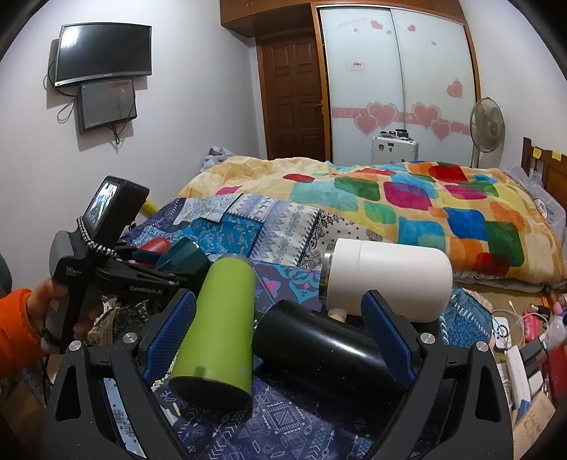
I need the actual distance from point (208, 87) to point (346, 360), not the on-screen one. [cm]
224 centimetres.
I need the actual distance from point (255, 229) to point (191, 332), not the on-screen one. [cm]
38 centimetres.
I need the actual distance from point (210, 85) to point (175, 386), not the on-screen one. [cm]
225 centimetres.
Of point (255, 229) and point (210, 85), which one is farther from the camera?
Point (210, 85).
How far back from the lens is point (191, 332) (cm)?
16 centimetres.
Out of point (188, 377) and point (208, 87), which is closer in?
Point (188, 377).
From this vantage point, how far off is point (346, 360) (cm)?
13 centimetres.
